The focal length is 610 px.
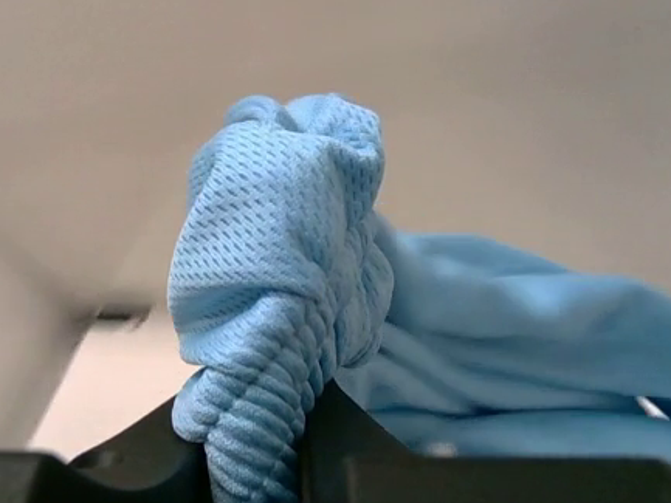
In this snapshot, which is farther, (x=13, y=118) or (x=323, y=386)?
(x=13, y=118)

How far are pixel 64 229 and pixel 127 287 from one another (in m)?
0.14

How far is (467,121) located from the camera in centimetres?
52.5

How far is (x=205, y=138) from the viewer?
60.5cm

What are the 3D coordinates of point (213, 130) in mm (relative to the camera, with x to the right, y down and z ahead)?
(-121, -118, 594)

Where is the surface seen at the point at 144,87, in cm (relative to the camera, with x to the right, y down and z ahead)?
(-17.9, -15.4, 56.4)

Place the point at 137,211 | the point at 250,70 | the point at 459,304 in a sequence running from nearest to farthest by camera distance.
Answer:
the point at 459,304
the point at 250,70
the point at 137,211

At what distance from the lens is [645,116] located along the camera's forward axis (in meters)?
0.49

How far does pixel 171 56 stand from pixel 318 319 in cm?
48.5

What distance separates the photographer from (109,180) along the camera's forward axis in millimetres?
692

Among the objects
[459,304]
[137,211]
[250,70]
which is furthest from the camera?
[137,211]

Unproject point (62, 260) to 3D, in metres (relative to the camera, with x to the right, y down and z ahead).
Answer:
(-0.404, 0.014, 0.874)

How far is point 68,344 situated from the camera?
1.00m

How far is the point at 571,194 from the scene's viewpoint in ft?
1.87

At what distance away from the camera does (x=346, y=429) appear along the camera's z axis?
0.09 meters

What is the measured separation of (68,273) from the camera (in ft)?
2.96

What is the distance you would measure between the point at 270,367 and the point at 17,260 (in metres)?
0.94

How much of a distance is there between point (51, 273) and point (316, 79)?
60.7 centimetres

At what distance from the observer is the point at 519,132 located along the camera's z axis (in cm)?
52.3

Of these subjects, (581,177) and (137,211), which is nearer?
(581,177)

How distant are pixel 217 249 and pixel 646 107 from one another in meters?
0.47

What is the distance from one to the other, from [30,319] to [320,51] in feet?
2.39

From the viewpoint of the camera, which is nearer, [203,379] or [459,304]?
[203,379]
